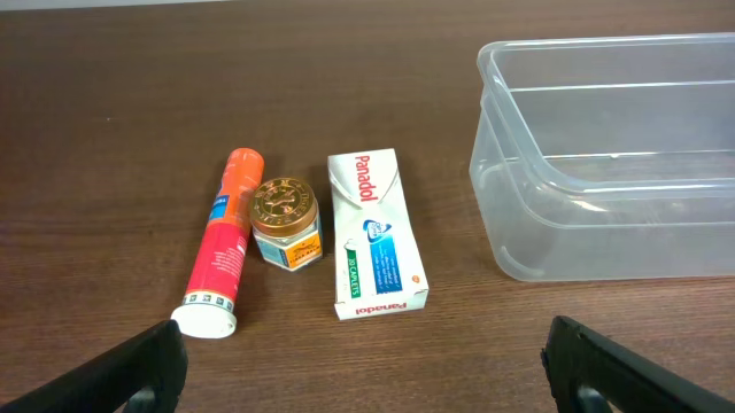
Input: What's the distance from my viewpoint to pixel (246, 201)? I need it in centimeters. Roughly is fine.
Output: About 25 cm.
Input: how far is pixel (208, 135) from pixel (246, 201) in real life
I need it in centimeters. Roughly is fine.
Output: About 13 cm apart.
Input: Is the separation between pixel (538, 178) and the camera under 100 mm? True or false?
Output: False.
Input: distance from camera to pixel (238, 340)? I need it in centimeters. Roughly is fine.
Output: Somewhere near 22 cm.
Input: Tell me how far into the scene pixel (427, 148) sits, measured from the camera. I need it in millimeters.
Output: Looks like 327 mm.
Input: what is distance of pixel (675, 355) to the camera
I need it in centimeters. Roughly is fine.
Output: The depth is 21 cm.
